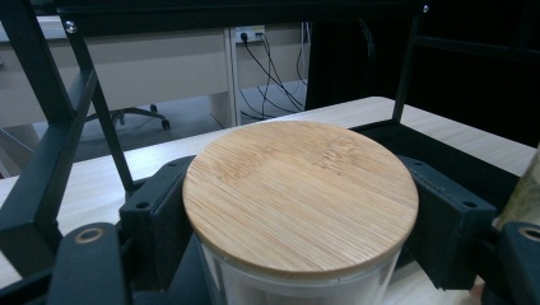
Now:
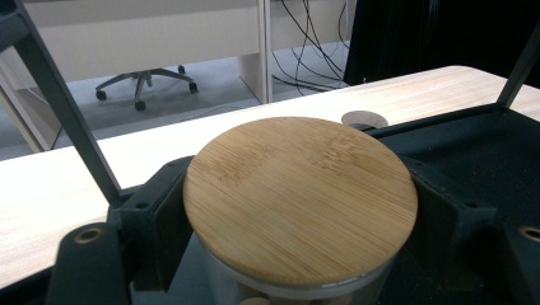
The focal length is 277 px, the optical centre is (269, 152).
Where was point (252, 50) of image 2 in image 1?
[221, 89]
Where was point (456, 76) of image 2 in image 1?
[373, 104]
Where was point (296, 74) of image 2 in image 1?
[262, 109]
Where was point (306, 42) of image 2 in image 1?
[269, 81]
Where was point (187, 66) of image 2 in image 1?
[159, 105]
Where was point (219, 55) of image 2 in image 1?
[191, 94]
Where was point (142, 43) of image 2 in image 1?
[117, 85]
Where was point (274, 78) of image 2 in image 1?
[242, 113]
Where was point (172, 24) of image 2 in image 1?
[147, 67]
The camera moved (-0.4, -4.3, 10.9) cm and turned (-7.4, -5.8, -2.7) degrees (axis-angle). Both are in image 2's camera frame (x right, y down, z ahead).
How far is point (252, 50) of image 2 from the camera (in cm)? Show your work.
Match in image 1: (221, 89)
Lens distortion: small
Corrected for the turn = (221, 89) rotated by (7.4, 5.8, 2.7) degrees = (252, 49)
Disparity in y = 49 - 50 = -1 px, too small to triangulate
Depth ≈ 149.2 cm
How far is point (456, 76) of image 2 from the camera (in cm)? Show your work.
Match in image 1: (373, 104)
Lens distortion: small
Corrected for the turn = (373, 104) rotated by (7.4, 5.8, 2.7) degrees = (414, 69)
Disparity in x = 414 - 456 = -42 px
Pixels from centre = 414 - 269 = 145 px
Depth = (focal length · move right - pixels from centre · move ahead) / disparity = (277 · (-0.4) - 145 · 10.9) / (-42) = (-110.8 - 1580.5) / (-42) = -1691.3 / (-42) = 40.3 cm
